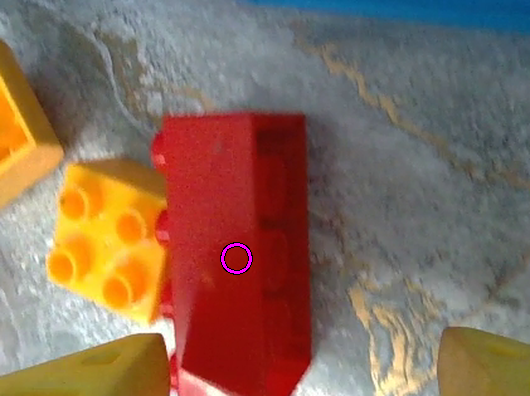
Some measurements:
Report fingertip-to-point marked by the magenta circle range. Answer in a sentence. The distance from the fingertips to the point marked by the magenta circle is 2.3 cm.
